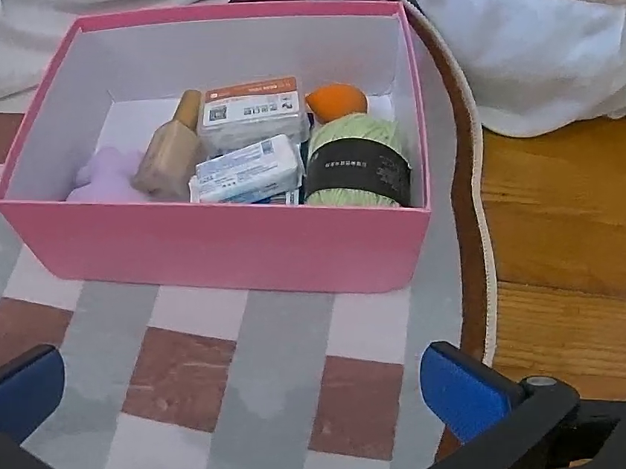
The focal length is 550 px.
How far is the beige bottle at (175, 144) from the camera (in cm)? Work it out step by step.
Actual size ≈ 4.6 cm
Edges: (153, 134), (204, 158)
Size in pixels = √((204 − 153)² + (158 − 134)²) = 56 px
Depth = focal length × actual size ÷ size in pixels = 550 × 4.6 ÷ 56 = 45.2 cm
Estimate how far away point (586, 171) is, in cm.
43.5
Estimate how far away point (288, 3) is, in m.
0.417
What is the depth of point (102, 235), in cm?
35.6
